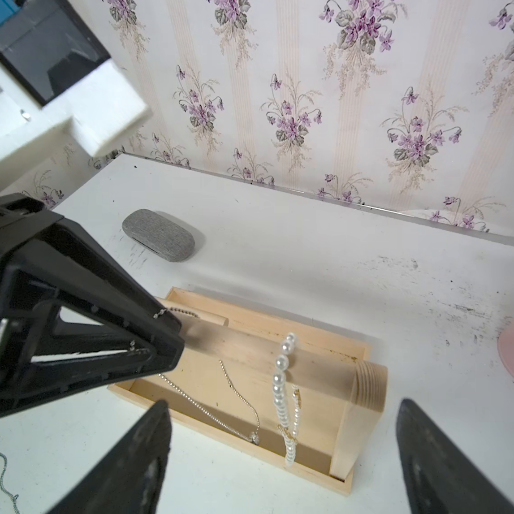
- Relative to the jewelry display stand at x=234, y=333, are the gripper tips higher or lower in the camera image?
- lower
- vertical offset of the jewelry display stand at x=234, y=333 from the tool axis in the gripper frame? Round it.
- down 4 cm
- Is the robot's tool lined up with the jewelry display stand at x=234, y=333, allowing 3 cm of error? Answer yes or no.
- no
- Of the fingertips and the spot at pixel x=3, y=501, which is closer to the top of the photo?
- the fingertips
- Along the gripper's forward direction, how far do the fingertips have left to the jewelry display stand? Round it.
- 8 cm
